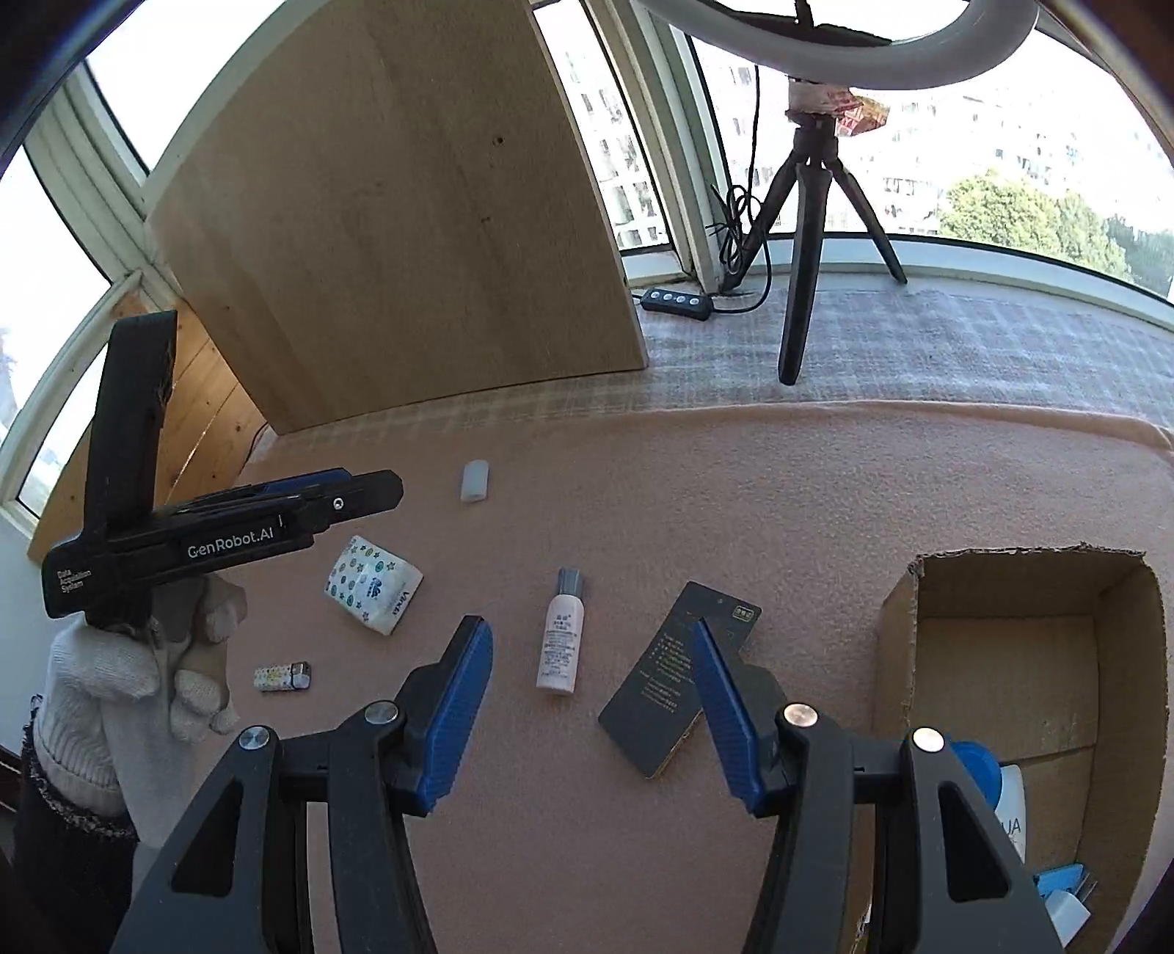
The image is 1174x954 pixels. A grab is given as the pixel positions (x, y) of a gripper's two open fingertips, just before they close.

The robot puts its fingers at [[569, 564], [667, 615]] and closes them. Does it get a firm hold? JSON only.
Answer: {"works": false, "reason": "slips"}

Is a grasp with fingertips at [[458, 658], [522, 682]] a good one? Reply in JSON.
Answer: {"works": false, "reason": "misses"}

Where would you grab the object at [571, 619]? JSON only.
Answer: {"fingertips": [[536, 633], [603, 633]]}

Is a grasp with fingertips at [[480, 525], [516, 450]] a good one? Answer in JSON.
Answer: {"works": false, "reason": "misses"}

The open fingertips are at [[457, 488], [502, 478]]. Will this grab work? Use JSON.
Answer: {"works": true}

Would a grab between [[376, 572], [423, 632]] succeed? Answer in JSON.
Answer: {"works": false, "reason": "finger_hits_object"}

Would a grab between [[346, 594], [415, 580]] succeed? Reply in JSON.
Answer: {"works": false, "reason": "too_narrow"}

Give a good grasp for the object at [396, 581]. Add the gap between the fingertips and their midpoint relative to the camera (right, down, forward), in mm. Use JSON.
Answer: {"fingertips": [[356, 630], [401, 546]], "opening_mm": 74, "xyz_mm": [-160, 60, 314]}

